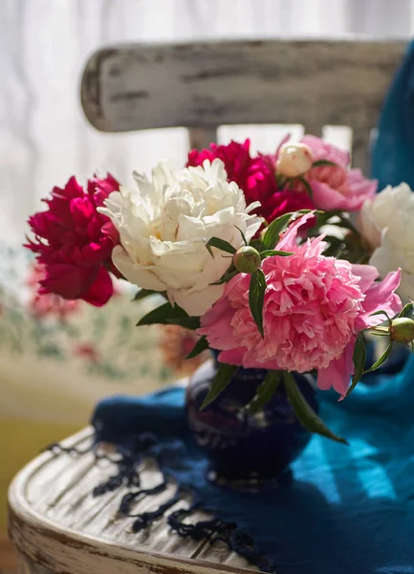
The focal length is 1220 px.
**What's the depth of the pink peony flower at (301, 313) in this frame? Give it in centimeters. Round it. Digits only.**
99

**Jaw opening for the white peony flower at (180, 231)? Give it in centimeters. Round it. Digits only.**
12

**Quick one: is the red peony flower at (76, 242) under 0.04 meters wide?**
no

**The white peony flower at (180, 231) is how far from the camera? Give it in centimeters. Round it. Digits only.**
101

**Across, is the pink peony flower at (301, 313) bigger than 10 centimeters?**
yes

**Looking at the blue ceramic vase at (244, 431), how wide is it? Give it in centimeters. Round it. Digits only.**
13

